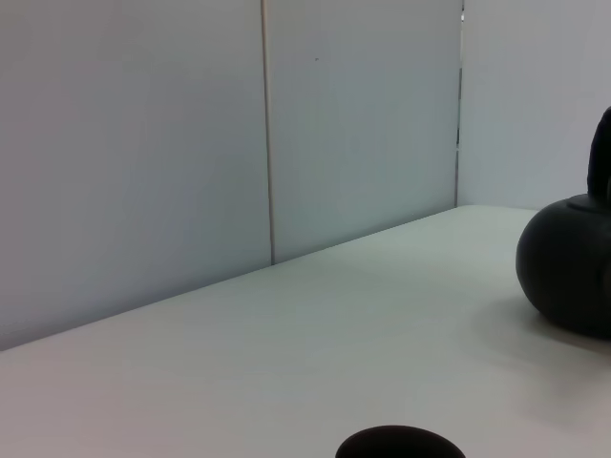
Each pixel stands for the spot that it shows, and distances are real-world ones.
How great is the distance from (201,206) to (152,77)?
0.12 m

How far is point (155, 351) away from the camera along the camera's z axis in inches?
15.92

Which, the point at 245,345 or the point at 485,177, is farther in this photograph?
the point at 485,177

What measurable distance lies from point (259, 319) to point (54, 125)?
0.686 feet

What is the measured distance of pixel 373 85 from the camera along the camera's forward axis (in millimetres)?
700

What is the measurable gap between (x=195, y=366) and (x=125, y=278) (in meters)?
0.14

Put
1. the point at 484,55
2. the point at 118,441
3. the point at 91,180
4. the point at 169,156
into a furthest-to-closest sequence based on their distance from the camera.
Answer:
the point at 484,55 → the point at 169,156 → the point at 91,180 → the point at 118,441

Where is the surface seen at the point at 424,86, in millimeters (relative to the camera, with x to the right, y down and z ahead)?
(168, -195, 785)

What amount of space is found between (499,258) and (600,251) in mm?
235

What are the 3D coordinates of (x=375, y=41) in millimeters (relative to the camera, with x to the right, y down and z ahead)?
(91, -225, 693)

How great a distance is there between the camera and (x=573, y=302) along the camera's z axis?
386 millimetres

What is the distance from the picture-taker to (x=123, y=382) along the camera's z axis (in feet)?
1.19

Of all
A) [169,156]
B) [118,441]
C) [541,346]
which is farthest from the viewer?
[169,156]

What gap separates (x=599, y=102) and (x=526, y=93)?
0.09m

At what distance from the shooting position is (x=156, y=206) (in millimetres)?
498

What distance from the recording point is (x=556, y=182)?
0.81m

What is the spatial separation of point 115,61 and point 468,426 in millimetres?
360

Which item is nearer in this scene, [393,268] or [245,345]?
[245,345]

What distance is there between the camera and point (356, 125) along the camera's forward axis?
686mm

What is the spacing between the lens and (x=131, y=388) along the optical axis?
13.93 inches

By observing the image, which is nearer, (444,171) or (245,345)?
(245,345)

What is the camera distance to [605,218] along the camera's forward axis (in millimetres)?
375

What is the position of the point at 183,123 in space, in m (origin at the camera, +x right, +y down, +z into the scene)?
(-0.100, -0.094, 0.507)
